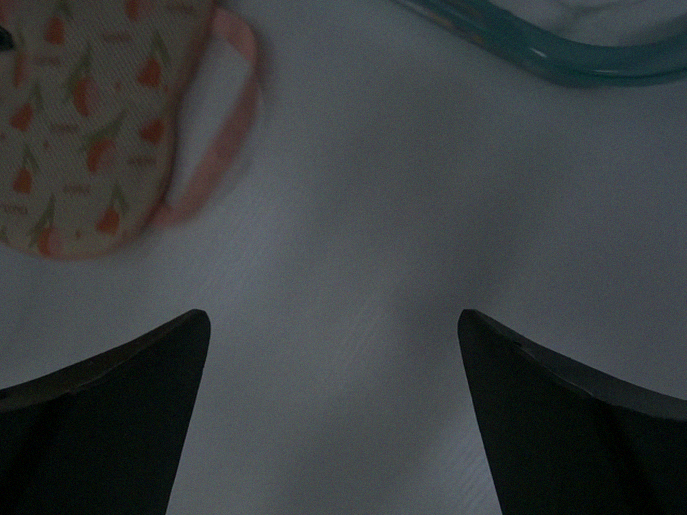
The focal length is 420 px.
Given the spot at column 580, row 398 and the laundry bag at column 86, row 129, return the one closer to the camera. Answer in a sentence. It looks like the spot at column 580, row 398 is nearer.
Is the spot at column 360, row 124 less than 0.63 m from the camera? yes
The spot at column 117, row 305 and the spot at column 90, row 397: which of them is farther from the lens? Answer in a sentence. I'd go with the spot at column 117, row 305.
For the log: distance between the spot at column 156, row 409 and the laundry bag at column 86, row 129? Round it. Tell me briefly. 0.33 m or so.
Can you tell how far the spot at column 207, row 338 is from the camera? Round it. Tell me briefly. Approximately 0.15 m.
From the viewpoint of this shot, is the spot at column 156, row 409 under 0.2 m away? yes
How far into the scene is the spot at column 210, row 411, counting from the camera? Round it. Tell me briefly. Somewhere near 0.34 m.
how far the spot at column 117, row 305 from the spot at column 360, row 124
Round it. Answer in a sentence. The distance is about 0.26 m.
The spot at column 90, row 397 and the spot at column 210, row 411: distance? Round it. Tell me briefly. Estimated: 0.28 m.
